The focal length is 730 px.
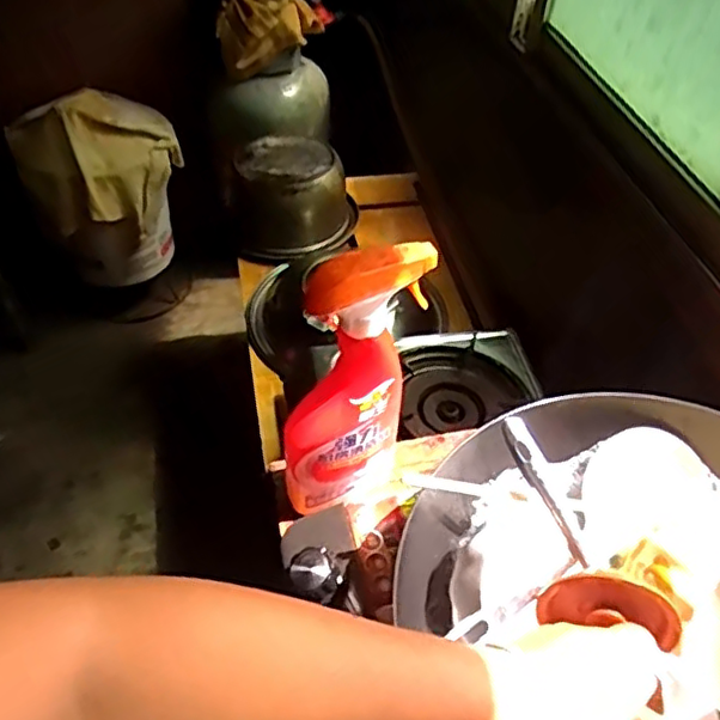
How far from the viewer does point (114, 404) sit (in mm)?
1740

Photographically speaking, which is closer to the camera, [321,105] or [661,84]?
[661,84]

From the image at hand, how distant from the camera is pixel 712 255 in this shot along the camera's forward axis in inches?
37.08

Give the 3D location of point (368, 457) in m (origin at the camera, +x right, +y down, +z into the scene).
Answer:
(0.007, 0.081, 0.608)

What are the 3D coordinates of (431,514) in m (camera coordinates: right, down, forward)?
(0.048, 0.105, 0.498)

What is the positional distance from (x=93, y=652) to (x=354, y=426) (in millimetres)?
326

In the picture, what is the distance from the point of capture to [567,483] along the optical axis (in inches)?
21.74

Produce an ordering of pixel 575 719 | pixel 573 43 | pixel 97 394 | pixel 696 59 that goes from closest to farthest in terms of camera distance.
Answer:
1. pixel 575 719
2. pixel 696 59
3. pixel 573 43
4. pixel 97 394

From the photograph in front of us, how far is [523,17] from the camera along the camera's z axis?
4.060ft

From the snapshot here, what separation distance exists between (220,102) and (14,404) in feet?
2.86

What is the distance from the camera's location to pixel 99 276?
177.0cm

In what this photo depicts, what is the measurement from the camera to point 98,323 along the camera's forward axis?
72.27 inches

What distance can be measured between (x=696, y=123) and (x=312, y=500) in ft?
1.98

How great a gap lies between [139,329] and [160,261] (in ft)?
0.60

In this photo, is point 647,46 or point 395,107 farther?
point 395,107

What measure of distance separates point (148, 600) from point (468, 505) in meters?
0.29

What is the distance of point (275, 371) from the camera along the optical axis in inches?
47.86

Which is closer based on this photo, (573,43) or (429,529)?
(429,529)

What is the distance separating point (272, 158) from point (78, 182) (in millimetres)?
463

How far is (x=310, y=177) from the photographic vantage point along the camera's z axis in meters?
1.34

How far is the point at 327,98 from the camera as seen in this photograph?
1.91 m

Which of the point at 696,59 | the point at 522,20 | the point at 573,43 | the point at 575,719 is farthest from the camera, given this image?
the point at 522,20

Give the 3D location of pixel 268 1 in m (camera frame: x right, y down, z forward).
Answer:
(-0.205, -0.802, 1.638)
